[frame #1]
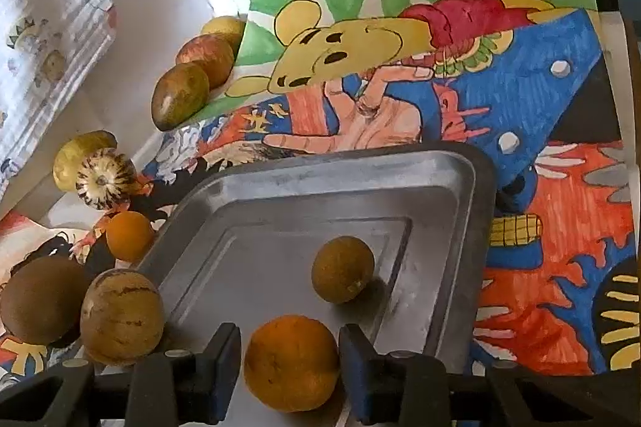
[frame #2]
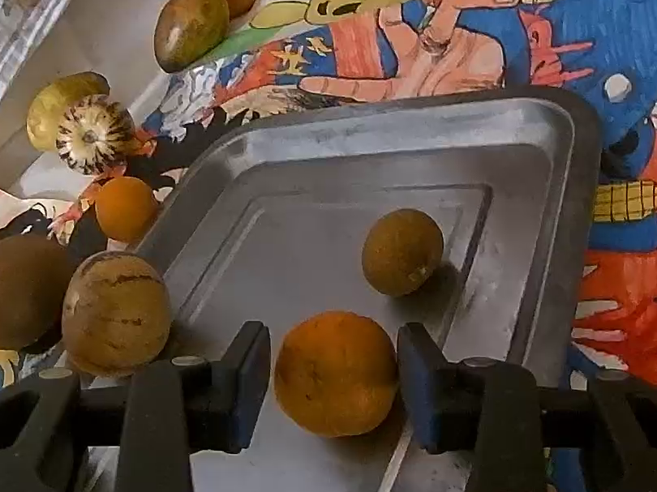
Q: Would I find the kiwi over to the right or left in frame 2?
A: left
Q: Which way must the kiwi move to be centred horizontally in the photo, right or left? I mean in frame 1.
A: right
